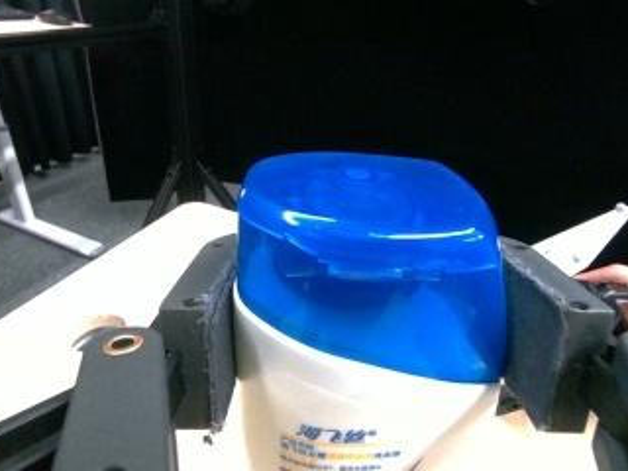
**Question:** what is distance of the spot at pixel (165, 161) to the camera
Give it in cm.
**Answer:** That's 150.5cm.

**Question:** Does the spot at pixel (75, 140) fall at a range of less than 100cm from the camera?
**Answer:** No

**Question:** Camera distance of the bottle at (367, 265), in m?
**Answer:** 0.067m from the camera.

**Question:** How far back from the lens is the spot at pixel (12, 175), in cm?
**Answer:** 150.2cm.

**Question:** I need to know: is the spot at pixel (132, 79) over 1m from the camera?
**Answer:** Yes

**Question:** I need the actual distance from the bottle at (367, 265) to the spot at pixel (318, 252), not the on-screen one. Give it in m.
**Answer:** roughly 0.008m

